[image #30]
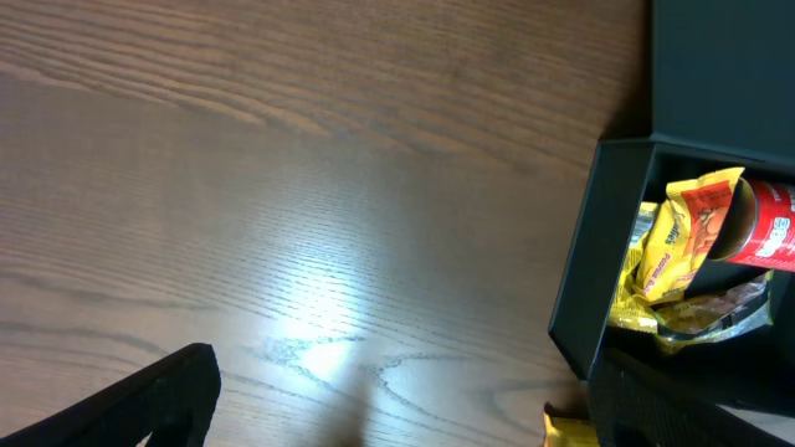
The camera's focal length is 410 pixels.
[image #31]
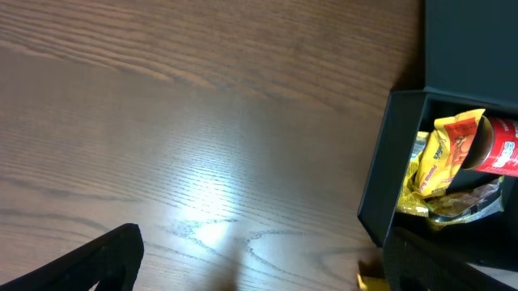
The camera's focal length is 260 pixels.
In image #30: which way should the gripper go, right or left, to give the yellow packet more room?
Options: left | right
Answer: left
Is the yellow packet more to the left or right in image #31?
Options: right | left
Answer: right
